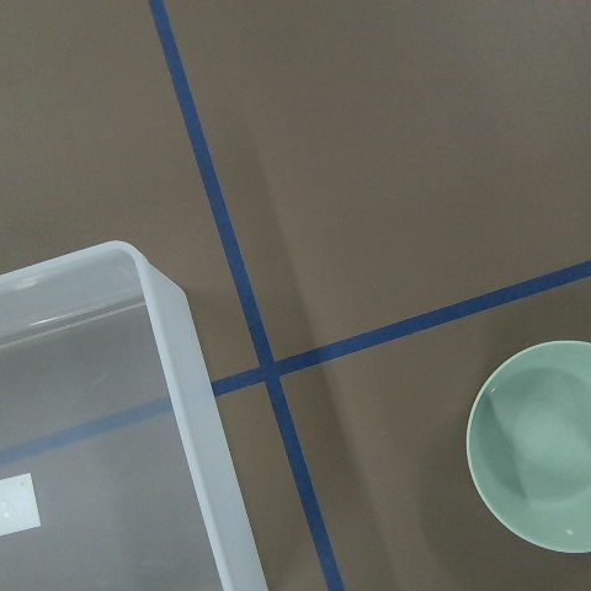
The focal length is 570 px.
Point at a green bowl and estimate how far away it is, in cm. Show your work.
Pixel: (571, 446)
Endpoints: (571, 341), (571, 552)
Size in pixels = 552 - 341 = 211 px
Physical size ≈ 12.4 cm
Distance = focal length * physical size / size in pixels = 570 * 12.4 / 211 = 33.5 cm
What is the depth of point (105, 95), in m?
0.40
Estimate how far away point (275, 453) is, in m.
0.37
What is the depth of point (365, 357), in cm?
37.8
